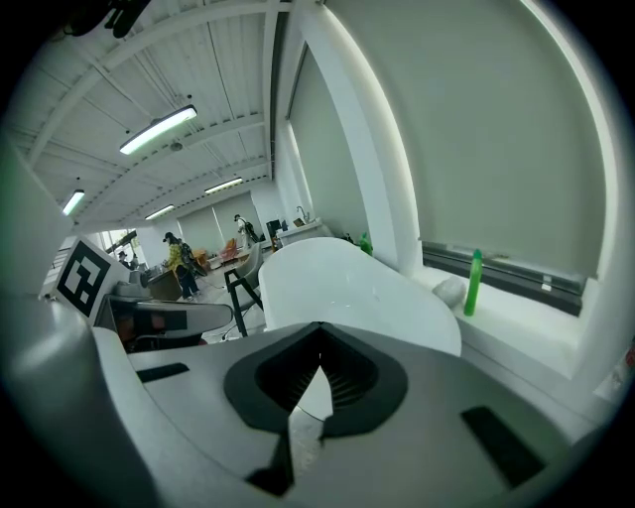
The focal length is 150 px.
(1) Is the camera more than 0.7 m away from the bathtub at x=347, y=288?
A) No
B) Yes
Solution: B
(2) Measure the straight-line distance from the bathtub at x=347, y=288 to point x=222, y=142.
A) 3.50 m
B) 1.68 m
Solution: A
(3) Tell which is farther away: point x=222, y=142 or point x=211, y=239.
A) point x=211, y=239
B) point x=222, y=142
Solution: A
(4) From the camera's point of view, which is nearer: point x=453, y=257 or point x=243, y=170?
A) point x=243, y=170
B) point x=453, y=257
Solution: B
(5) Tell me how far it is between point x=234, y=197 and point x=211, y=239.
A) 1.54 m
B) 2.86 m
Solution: A
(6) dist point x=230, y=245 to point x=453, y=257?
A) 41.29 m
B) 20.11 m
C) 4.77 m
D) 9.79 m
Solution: C
